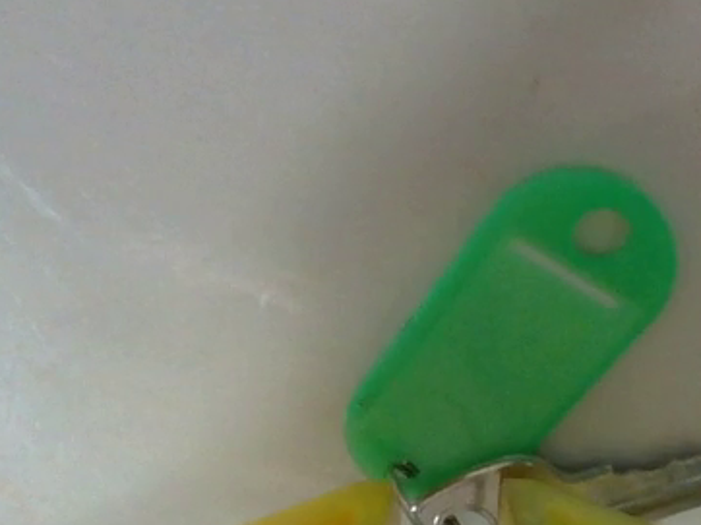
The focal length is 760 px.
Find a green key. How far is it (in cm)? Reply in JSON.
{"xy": [566, 274], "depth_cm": 8.2}
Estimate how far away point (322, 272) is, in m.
0.09
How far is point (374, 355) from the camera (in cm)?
9.1
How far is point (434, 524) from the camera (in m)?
0.10
